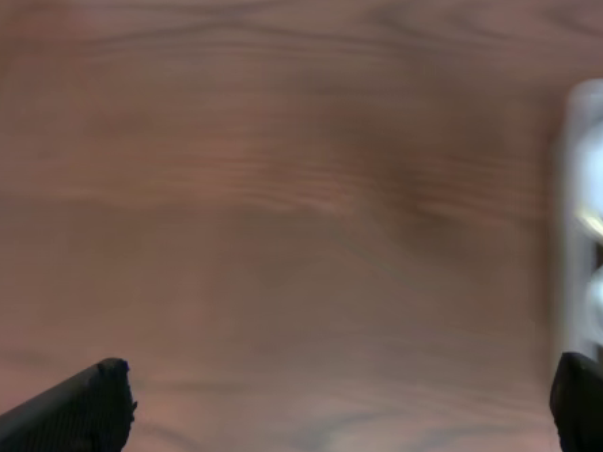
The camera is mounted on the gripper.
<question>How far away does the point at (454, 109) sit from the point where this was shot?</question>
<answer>471 millimetres from the camera.</answer>
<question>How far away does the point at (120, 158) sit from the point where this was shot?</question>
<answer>559 millimetres from the camera.</answer>
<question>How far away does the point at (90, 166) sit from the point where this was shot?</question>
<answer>567 millimetres from the camera.</answer>
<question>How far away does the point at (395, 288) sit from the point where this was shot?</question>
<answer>431 millimetres from the camera.</answer>
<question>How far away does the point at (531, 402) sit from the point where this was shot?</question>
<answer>372 millimetres from the camera.</answer>
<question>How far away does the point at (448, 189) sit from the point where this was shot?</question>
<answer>447 millimetres from the camera.</answer>
